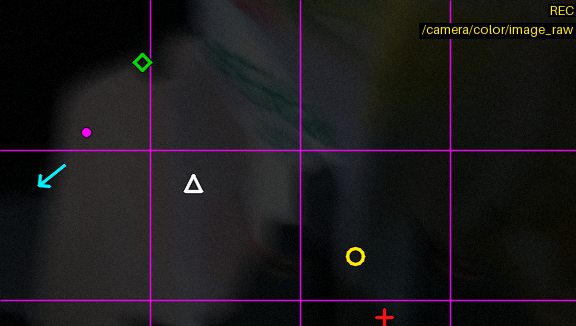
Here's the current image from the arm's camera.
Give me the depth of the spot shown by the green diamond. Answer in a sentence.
The spot shown by the green diamond appears at a camera distance of 35.5 cm.

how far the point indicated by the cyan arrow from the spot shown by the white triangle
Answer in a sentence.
A straight line from the point indicated by the cyan arrow to the spot shown by the white triangle would be 120.9 cm long.

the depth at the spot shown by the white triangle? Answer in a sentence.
Measured from the camera, the spot shown by the white triangle is 14.8 cm away.

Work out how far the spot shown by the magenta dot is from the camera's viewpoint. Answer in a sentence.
The range from the camera to the spot shown by the magenta dot is 32.4 cm.

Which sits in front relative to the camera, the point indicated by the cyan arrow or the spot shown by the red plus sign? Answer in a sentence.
Of the spot shown by the red plus sign and the point indicated by the cyan arrow, the one nearer the lens is the spot shown by the red plus sign.

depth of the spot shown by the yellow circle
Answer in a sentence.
From the lens, the spot shown by the yellow circle is about 7.1 cm away.

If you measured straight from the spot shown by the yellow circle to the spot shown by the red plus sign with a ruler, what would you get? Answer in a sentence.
Going straight from the spot shown by the yellow circle to the spot shown by the red plus sign covers 1.4 cm.

